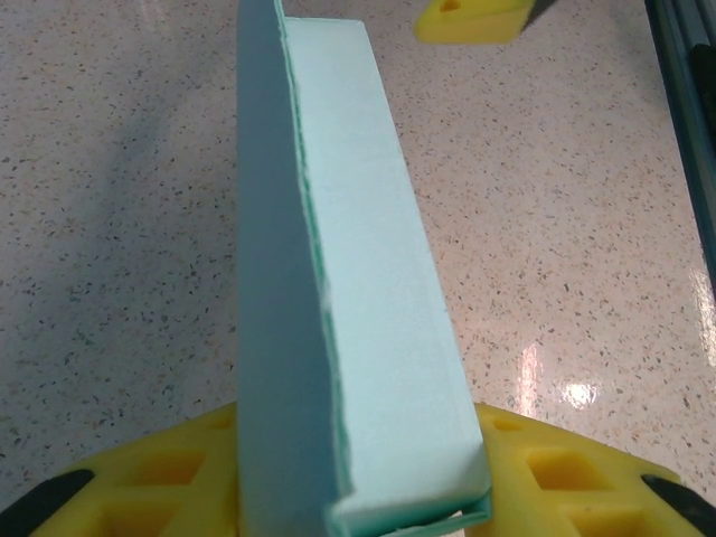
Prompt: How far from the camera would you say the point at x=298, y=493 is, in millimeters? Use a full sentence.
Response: The camera sees the point at x=298, y=493 at a depth of 60 mm.

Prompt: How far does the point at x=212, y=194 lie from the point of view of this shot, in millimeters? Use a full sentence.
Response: From the viewpoint of this photo, the point at x=212, y=194 is 268 mm away.

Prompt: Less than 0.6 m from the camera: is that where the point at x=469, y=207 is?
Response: yes

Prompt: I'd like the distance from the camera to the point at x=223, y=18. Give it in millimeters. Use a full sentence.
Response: The camera sees the point at x=223, y=18 at a depth of 365 mm.

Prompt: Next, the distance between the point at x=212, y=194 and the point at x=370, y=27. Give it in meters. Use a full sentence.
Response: The vector from the point at x=212, y=194 to the point at x=370, y=27 has a length of 0.229 m.

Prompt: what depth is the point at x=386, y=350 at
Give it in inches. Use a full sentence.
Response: Along the camera's viewing axis, the point at x=386, y=350 is 3.0 in out.

